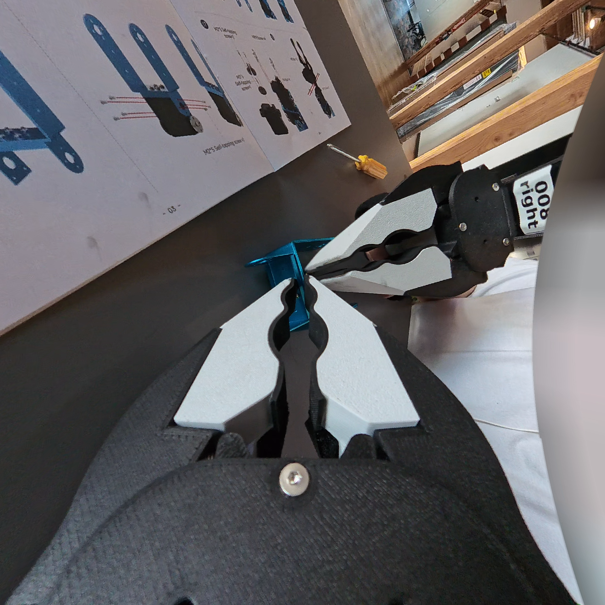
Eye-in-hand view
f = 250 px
[request] Which sits further from the lens, the spot at 522,263 or the spot at 113,190? Format: JSON
[reply] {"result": "spot at 522,263"}
[request] From the camera's viewpoint, is the spot at 317,307 closer in than the spot at 504,436? Format: JSON
[reply] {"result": true}
[request] Check whether the distance from the camera to the spot at 108,527 is below 7 centimeters. Format: JSON
[reply] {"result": true}
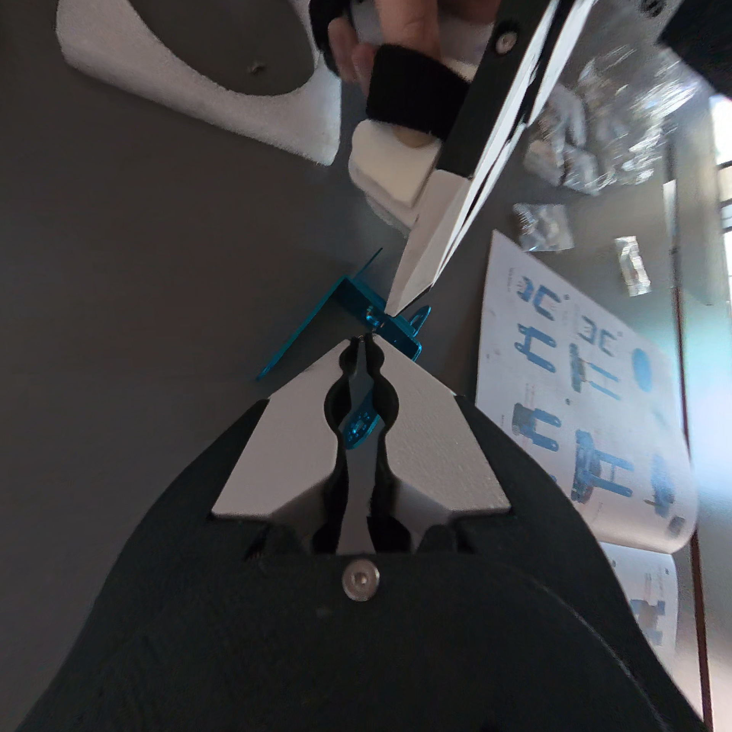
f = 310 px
[request] Which sits further from the lens, the spot at 478,431 or the spot at 447,358? Format: JSON
[reply] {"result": "spot at 447,358"}
[request] From the camera's viewpoint, is the spot at 73,575 closer in than the spot at 604,38? Format: JSON
[reply] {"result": true}
[request] Check whether the distance from the camera to the spot at 110,196 is below 10 centimeters. Format: JSON
[reply] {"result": false}
